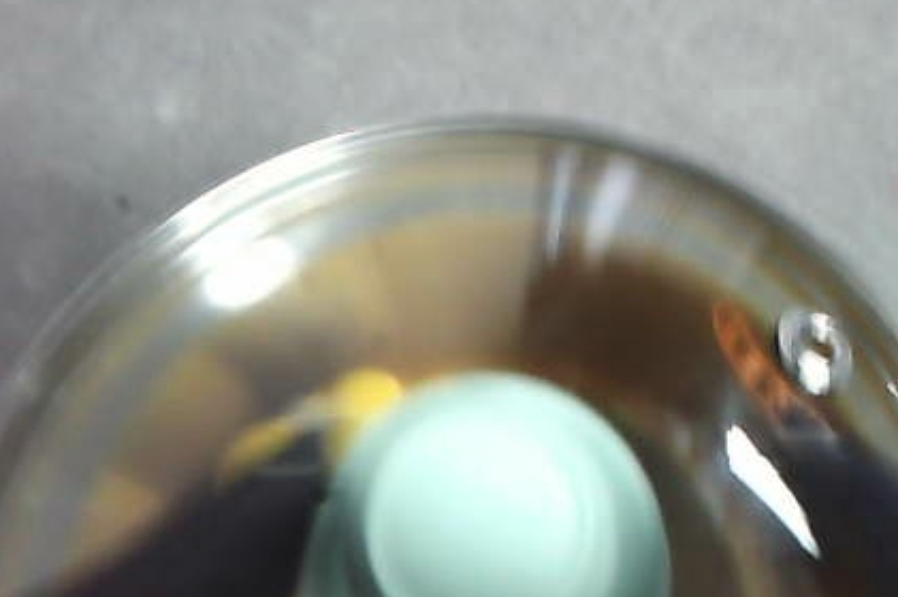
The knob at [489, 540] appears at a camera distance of 106 mm.
